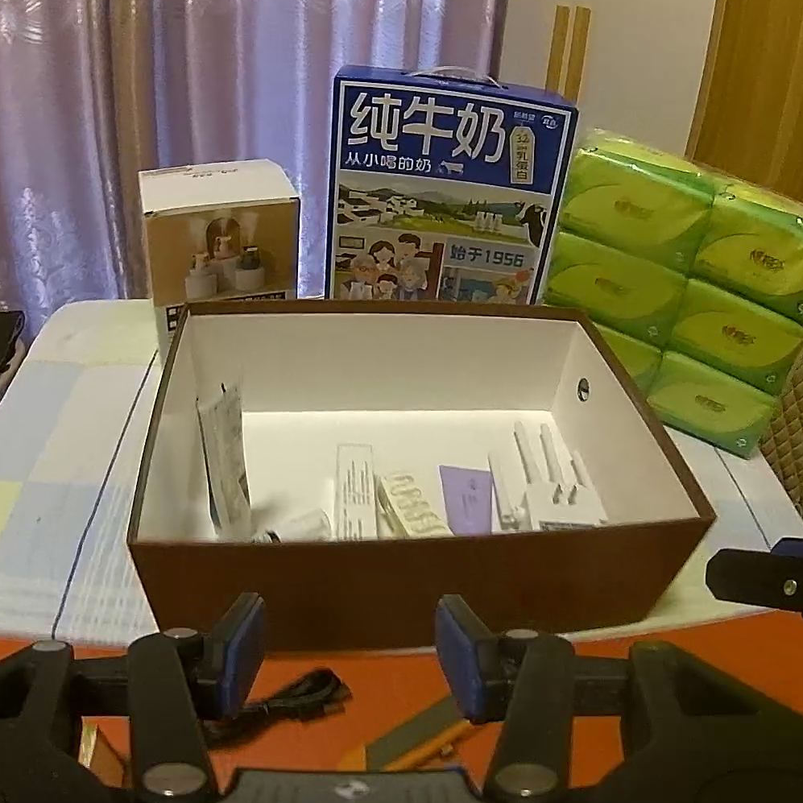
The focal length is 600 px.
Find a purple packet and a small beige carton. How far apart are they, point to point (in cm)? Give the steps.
Purple packet: pixel (466, 498), depth ≈ 45.1 cm
Small beige carton: pixel (222, 228), depth ≈ 46.2 cm
Gap across the image ≈ 29.4 cm
Depth gap = 46.2 - 45.1 = 1.1 cm
Straight-line distance = sqrt(gap across the image^2 + depth gap^2) = sqrt(29.4^2 + 1.1^2) = 29.4 cm
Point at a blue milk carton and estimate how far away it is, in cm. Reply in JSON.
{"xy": [447, 195], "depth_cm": 52.8}
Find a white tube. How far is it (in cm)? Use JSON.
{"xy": [222, 465], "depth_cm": 37.2}
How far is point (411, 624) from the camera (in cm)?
35.7
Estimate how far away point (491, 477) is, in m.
0.493
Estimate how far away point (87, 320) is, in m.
0.636
